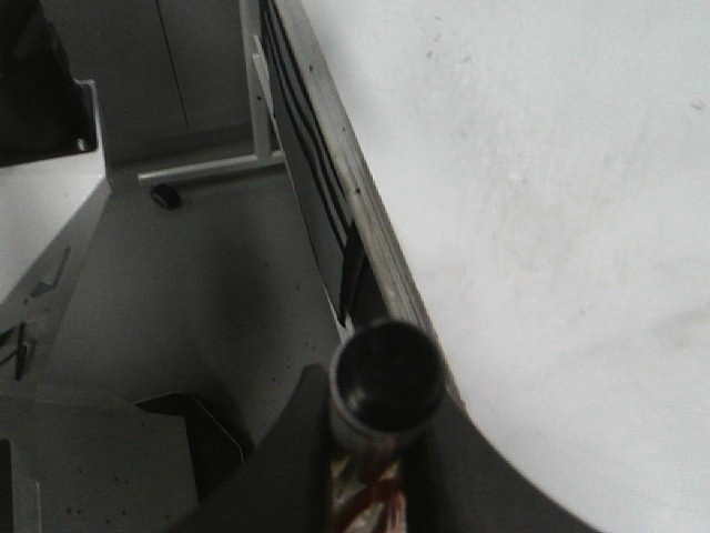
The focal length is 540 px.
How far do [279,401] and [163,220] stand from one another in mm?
533

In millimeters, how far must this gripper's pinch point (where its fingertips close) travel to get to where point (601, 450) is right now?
149

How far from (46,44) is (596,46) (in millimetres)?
349

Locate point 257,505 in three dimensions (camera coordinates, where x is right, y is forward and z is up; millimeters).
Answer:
(-12, 66, -30)

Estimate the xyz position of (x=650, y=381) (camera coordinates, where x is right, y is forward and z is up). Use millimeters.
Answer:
(113, 213, -49)

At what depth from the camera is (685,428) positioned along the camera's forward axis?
0.669 feet

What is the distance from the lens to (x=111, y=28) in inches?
38.92

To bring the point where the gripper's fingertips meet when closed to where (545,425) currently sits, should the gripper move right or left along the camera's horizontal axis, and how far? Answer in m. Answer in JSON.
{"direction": "right", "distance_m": 0.079}

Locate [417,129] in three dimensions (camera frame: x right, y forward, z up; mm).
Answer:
(33, 305, 70)

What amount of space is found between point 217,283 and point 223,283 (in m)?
0.013

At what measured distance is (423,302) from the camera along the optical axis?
28.1 centimetres

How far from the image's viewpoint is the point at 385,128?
1.051 ft

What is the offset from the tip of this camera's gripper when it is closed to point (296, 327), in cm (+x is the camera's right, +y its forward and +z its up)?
(-14.3, 110.8, -13.1)

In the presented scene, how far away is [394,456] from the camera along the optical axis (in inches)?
3.62

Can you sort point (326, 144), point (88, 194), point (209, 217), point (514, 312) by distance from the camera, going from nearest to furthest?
1. point (514, 312)
2. point (326, 144)
3. point (88, 194)
4. point (209, 217)

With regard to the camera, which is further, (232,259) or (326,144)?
(232,259)

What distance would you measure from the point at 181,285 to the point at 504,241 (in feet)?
3.623

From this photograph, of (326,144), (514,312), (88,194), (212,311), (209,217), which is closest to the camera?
(514,312)

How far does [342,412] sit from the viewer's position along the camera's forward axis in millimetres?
79

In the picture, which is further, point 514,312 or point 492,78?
point 492,78

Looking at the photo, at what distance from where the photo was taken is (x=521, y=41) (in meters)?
0.274

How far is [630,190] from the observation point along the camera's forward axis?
0.230 metres

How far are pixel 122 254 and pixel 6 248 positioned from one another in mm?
911

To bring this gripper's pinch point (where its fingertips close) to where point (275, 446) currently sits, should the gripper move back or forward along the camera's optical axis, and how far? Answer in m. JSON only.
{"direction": "back", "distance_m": 0.037}

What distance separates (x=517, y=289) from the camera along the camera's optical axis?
253 millimetres

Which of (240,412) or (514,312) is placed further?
(240,412)

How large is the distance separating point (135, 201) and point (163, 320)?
0.331 meters
